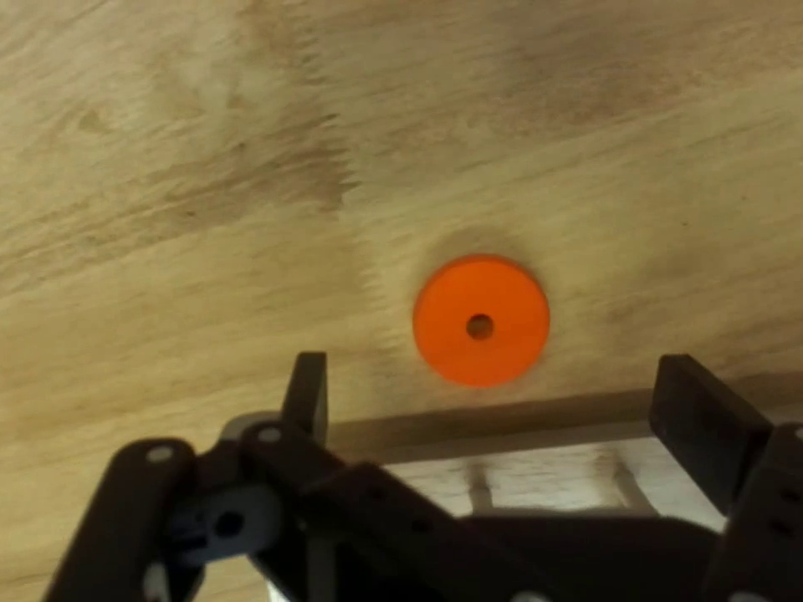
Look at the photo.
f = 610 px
70 millimetres wide hole, the orange disc located at (452,323) pass or not
(yes/no) Yes
What is the depth value of the table located at (88,335) in millimeters? 185 millimetres
What's the z-distance of the orange disc located at (452,323) from the camera in millimeters? 171 millimetres
